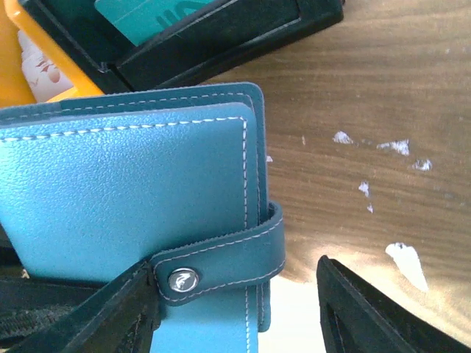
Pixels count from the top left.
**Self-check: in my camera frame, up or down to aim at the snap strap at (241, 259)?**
The gripper should go up.

